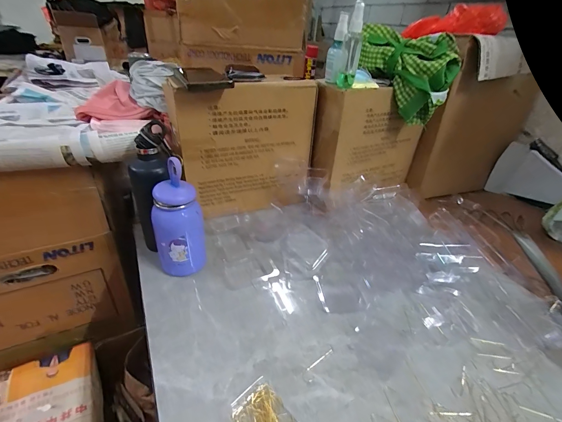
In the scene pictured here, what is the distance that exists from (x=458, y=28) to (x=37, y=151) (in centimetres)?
85.2

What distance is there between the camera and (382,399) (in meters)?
0.336

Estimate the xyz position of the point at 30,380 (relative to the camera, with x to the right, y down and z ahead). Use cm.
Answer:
(-50.8, 34.4, 58.1)

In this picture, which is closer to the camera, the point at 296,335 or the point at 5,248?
the point at 296,335

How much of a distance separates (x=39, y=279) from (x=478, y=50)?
39.67 inches

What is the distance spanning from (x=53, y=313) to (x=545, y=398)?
2.835 ft

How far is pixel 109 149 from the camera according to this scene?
18.64 inches

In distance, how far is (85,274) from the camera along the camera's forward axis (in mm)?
617

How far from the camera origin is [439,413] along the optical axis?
1.073ft

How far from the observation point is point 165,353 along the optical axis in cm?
36.8

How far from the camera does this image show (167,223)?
1.413 ft

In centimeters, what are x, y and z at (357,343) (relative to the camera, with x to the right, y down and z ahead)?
(10.5, 18.2, 39.3)

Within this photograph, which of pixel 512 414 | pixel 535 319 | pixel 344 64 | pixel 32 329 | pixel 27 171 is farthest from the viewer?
pixel 32 329

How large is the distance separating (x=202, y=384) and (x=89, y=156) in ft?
1.274

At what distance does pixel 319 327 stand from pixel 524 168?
0.785 metres

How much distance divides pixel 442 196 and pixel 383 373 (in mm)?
587

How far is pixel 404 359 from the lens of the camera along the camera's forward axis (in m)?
0.380

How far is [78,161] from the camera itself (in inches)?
18.46

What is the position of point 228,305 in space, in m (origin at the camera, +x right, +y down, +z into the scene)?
(-0.081, 0.145, 0.442)

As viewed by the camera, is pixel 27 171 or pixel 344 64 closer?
pixel 27 171

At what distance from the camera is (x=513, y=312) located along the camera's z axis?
0.445m

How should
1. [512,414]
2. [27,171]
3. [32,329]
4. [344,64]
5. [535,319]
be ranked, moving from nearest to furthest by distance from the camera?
1. [512,414]
2. [535,319]
3. [27,171]
4. [344,64]
5. [32,329]

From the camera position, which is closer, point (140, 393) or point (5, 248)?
point (5, 248)
